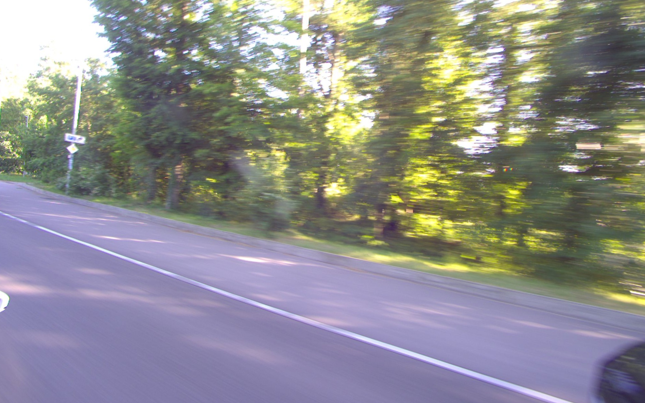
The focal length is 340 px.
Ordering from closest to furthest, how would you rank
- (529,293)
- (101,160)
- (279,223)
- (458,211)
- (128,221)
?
(529,293), (279,223), (128,221), (458,211), (101,160)

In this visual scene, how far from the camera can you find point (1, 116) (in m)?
64.7

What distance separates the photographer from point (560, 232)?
9052 millimetres

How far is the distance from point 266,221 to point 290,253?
186 cm

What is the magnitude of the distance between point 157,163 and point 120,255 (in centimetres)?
1024

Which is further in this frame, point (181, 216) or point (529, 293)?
point (181, 216)

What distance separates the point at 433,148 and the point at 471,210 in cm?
710

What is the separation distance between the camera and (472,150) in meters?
12.3

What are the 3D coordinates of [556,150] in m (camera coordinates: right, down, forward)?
(5.85, -1.23, 8.42)

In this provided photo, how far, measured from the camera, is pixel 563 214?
817 cm

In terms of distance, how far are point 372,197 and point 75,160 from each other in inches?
893

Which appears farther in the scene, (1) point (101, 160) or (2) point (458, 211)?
(1) point (101, 160)

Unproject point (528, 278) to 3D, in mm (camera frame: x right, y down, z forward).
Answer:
(5586, 2012, 9041)

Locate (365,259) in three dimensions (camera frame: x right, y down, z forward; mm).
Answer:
(1250, 1631, 9664)

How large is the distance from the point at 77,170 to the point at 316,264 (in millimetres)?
23091

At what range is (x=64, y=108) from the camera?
27.0 metres

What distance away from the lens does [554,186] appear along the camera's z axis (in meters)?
8.22

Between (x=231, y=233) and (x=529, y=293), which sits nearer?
(x=529, y=293)

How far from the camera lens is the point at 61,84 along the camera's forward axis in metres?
24.9

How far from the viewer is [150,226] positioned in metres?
14.0

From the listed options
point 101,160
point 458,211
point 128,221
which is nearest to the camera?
point 128,221

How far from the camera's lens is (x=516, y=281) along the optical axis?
8524 millimetres

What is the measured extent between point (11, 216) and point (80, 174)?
33.6 ft
